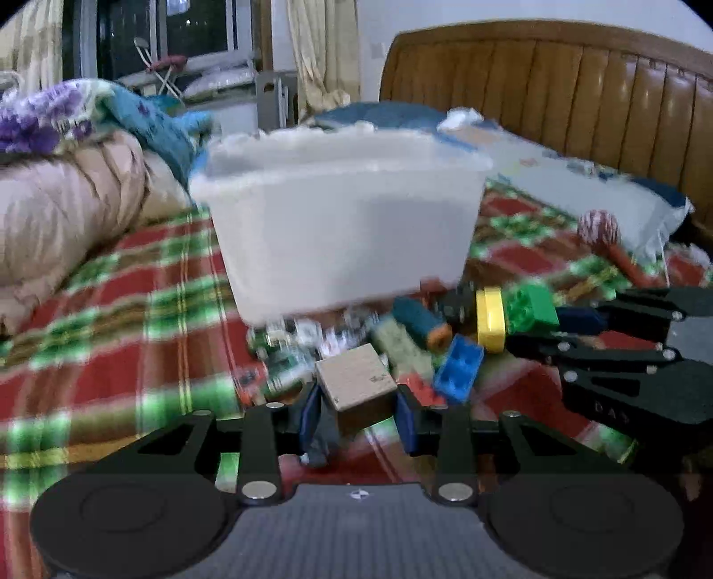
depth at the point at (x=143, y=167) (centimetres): 46
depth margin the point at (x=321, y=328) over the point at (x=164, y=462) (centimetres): 20
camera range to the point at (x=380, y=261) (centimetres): 28
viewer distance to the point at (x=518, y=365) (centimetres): 24
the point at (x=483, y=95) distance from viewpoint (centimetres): 91
